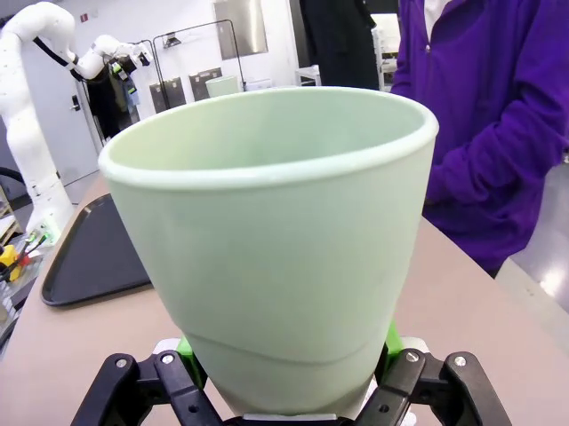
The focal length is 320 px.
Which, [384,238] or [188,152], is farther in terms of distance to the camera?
[188,152]

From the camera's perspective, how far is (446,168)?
1.651 feet

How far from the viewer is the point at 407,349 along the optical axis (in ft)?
0.321

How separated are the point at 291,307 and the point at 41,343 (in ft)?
1.341

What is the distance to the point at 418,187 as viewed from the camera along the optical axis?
0.060m

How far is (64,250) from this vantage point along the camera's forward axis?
451mm

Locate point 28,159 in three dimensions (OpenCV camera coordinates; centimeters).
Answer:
(-69.0, -16.5, 64.4)

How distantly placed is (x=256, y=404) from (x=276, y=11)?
4.308 metres

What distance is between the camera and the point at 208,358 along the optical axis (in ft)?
0.273

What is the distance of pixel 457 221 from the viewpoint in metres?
0.553

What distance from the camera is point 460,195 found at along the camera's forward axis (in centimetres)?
49.9

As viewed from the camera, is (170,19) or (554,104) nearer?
(554,104)

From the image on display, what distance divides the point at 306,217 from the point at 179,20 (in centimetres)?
416.8

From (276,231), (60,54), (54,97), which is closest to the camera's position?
(276,231)

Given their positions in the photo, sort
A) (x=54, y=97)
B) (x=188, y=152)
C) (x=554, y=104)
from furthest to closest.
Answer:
(x=54, y=97), (x=554, y=104), (x=188, y=152)

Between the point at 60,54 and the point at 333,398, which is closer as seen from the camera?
the point at 333,398

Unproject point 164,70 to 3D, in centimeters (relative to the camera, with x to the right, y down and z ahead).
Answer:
(-152.2, -183.6, 342.4)

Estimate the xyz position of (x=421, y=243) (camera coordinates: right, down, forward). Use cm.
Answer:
(15.6, 2.6, 35.7)

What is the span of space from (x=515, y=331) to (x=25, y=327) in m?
0.573

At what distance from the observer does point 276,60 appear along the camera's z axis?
3.755 m

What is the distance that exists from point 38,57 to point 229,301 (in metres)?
4.663

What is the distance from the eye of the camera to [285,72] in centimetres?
385.7

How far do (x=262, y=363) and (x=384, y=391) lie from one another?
35 mm
